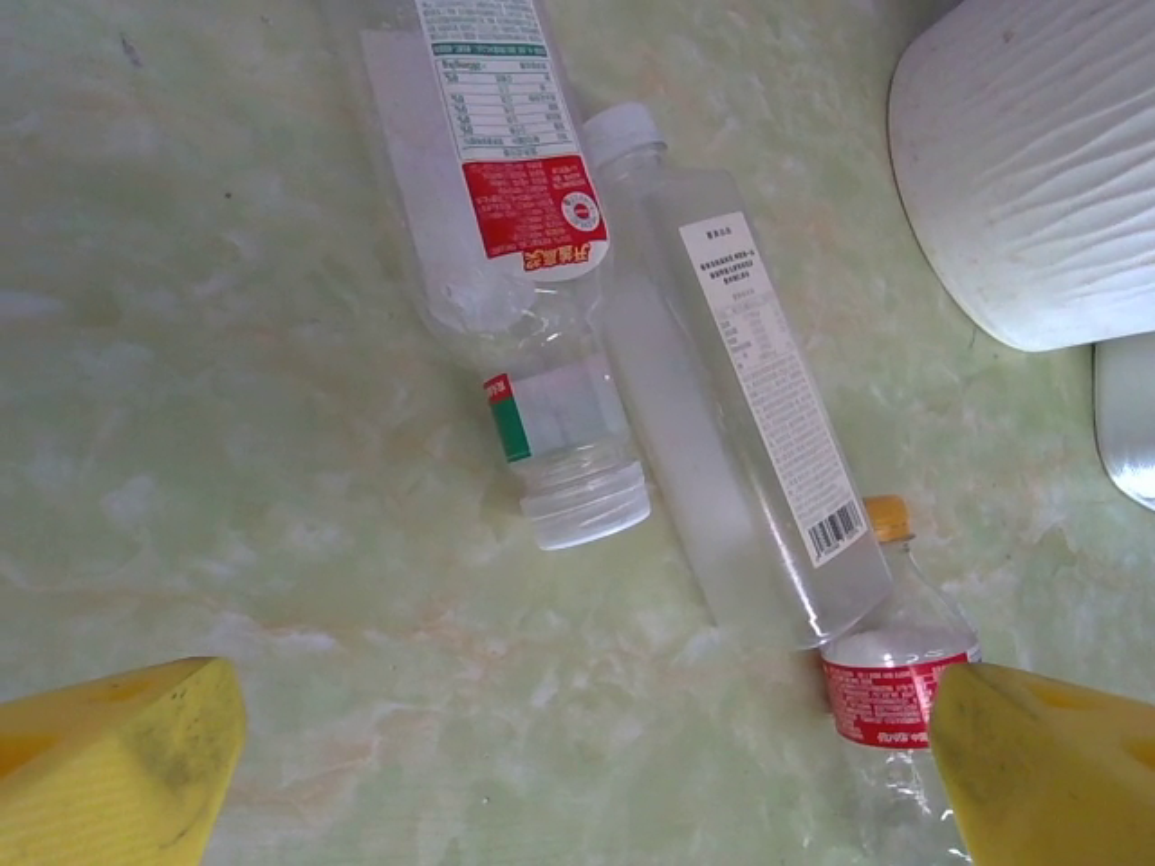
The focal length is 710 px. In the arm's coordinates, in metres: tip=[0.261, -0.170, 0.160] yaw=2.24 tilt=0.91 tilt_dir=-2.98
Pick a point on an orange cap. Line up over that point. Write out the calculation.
Orange cap: at (888, 513)
Spot straight below the gripper: (337, 626)
Offset right in the image ≈ 0.206 m
Offset up in the image ≈ 0.046 m
Image right, in the arm's axes = (cos(yaw), sin(yaw)) = (cos(2.24), sin(2.24)) = (-0.620, 0.784)
Image up, in the arm's axes = (-sin(yaw), cos(yaw)) = (-0.784, -0.620)
Move = offset right × image right + offset up × image up = 0.206 × (-0.620, 0.784) + 0.046 × (-0.784, -0.620) = (-0.164, 0.133) m
Target = tip + move = (0.261, -0.170) + (-0.164, 0.133) = (0.097, -0.037) m
Length of the move = √((-0.164)² + 0.133²) = 0.211 m
Lined up to begin with (within 0.02 m)? 0.211 ≥ 0.02, so no
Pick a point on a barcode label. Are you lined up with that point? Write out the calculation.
Barcode label: at (836, 531)
Spot straight below the gripper: (337, 626)
Offset right in the image ≈ 0.153 m
Offset up in the image ≈ 0.034 m
Image right, in the arm's axes = (cos(yaw), sin(yaw)) = (cos(2.24), sin(2.24)) = (-0.620, 0.784)
Image up, in the arm's axes = (-sin(yaw), cos(yaw)) = (-0.784, -0.620)
Move = offset right × image right + offset up × image up = 0.153 × (-0.620, 0.784) + 0.034 × (-0.784, -0.620) = (-0.122, 0.099) m
Target = tip + move = (0.261, -0.170) + (-0.122, 0.099) = (0.139, -0.071) m
Length of the move = √((-0.122)² + 0.099²) = 0.157 m
Lined up (within 0.02 m)? 0.157 ≥ 0.02, so no
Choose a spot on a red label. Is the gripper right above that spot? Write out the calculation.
Red label: at (879, 704)
Spot straight below the gripper: (337, 626)
Offset right in the image ≈ 0.197 m
Offset up in the image ≈ -0.028 m
Image right, in the arm's axes = (cos(yaw), sin(yaw)) = (cos(2.24), sin(2.24)) = (-0.620, 0.784)
Image up, in the arm's axes = (-sin(yaw), cos(yaw)) = (-0.784, -0.620)
Move = offset right × image right + offset up × image up = 0.197 × (-0.620, 0.784) + (-0.028) × (-0.784, -0.620) = (-0.100, 0.172) m
Target = tip + move = (0.261, -0.170) + (-0.100, 0.172) = (0.161, 0.002) m
Length of the move = √((-0.100)² + 0.172²) = 0.199 m
Lined up (within 0.02 m)? 0.199 ≥ 0.02, so no
